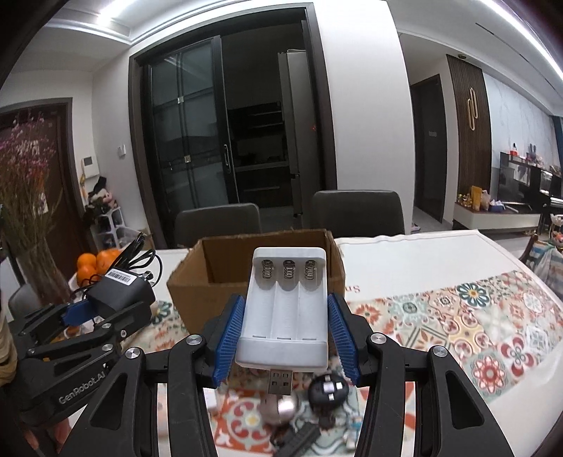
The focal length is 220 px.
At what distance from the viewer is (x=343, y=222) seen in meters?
0.81

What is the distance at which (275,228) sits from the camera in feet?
8.68

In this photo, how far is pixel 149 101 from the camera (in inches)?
48.98

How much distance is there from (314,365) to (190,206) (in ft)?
5.83

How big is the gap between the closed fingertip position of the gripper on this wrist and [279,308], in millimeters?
15

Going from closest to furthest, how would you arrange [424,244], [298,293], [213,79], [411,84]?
1. [298,293]
2. [424,244]
3. [213,79]
4. [411,84]

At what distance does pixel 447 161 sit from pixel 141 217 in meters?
3.46

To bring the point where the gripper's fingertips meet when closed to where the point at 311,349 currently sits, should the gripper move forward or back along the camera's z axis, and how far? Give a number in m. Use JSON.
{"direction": "back", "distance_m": 0.034}

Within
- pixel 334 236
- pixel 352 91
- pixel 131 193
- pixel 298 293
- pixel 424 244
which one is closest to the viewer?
pixel 298 293

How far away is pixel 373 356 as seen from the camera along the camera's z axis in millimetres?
67

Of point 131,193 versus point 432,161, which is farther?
point 432,161

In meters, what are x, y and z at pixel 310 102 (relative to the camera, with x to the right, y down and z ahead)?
(0.187, -1.017, 1.335)

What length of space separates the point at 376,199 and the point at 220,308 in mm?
734

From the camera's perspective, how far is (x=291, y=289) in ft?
0.41

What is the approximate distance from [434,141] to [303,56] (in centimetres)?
234.2

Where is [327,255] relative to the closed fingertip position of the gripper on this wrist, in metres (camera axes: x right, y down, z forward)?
(0.066, -0.016, 0.212)

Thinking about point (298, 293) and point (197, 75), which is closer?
point (298, 293)

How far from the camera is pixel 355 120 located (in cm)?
118.4

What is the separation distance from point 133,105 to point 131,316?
1.93 meters

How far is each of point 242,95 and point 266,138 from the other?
32.61 inches

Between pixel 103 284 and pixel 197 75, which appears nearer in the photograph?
pixel 103 284

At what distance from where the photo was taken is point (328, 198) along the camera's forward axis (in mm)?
822

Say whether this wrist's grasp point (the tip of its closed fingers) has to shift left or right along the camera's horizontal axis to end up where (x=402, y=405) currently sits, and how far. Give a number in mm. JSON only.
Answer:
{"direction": "right", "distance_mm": 32}

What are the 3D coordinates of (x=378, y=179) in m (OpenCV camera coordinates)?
(0.635, -0.426, 1.341)

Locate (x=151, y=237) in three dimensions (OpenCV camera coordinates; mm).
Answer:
(-1165, -45, 1648)

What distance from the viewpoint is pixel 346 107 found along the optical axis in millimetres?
1151

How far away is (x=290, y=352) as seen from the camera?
9.5 cm
